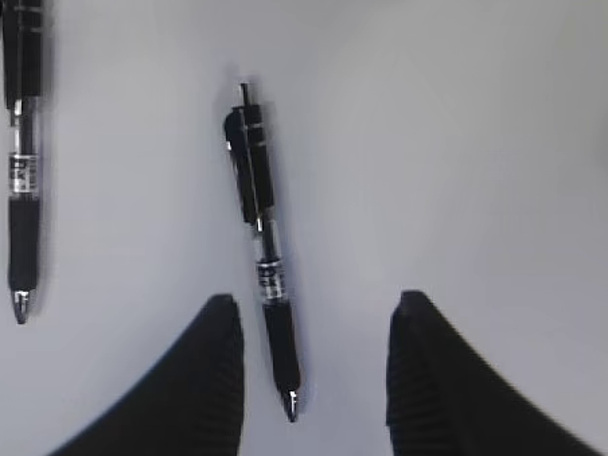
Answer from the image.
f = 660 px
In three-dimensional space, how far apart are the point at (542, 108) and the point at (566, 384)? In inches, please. Estimated: 4.8 inches.
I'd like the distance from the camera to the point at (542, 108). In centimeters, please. 26.8 centimeters, roughly.
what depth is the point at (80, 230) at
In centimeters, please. Roughly 28.4 centimeters.
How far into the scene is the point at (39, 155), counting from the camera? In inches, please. Close to 10.8 inches.
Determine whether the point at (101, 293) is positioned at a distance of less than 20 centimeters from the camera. no
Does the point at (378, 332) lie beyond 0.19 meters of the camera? yes
